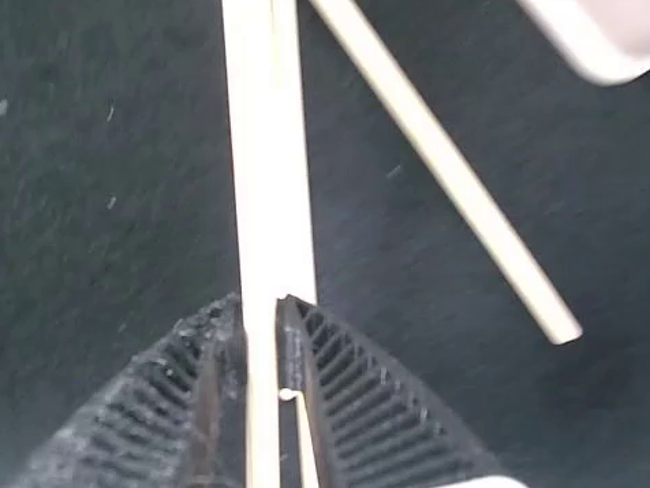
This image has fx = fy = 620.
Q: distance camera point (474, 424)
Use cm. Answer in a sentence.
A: The depth of point (474, 424) is 19.8 cm.
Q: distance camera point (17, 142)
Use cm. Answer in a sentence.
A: The depth of point (17, 142) is 17.2 cm.
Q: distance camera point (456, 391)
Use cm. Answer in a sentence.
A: The depth of point (456, 391) is 19.7 cm.
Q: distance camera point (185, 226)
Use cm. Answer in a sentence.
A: The depth of point (185, 226) is 18.1 cm.
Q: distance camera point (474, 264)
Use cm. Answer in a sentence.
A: The depth of point (474, 264) is 19.7 cm.
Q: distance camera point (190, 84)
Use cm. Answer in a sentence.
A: The depth of point (190, 84) is 18.0 cm.
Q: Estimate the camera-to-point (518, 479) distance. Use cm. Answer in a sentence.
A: Relative to the camera, point (518, 479) sits at a depth of 20.1 cm.
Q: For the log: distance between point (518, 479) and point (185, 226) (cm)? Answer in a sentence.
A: As the crow flies, point (518, 479) to point (185, 226) is 13.1 cm.
